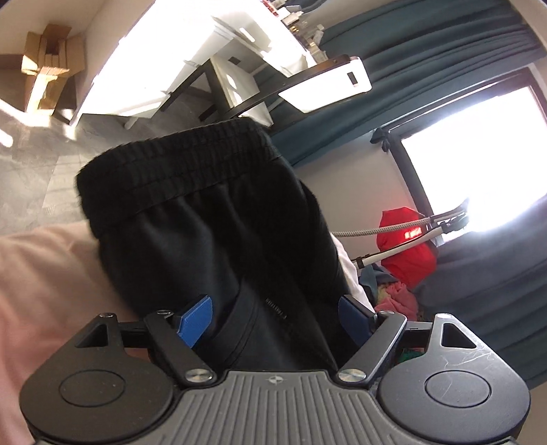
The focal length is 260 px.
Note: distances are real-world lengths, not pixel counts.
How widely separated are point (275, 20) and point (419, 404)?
1107 mm

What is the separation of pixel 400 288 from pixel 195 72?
1624 millimetres

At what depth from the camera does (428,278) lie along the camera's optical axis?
1.39 metres

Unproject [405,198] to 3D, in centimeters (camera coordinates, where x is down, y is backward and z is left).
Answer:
(-16.0, -152.5, -84.8)

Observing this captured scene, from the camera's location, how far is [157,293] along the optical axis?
0.511 feet

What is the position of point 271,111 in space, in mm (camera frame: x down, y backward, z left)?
(-738, -1620, 17)

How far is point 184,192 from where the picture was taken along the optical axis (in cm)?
18.2

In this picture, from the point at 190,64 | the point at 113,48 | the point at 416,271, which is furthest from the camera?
the point at 416,271

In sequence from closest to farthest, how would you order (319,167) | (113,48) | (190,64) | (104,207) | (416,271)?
(104,207) < (113,48) < (190,64) < (416,271) < (319,167)

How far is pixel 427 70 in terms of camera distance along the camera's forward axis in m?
1.24

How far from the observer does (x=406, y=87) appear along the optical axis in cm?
131.0

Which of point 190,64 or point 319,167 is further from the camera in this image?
point 319,167

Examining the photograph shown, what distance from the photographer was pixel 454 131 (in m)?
1.39

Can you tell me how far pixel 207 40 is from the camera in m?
0.74

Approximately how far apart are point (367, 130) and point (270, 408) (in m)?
1.68

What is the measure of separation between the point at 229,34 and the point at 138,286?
3.082 ft

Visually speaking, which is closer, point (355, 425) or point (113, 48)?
point (355, 425)

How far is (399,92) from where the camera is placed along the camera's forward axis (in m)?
1.34

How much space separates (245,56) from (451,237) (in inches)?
68.75

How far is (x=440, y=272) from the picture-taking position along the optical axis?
4.436ft

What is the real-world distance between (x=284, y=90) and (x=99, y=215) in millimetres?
991

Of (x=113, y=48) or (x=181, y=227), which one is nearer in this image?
(x=181, y=227)

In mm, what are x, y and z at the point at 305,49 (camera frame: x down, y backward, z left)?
(-830, -1046, -148)
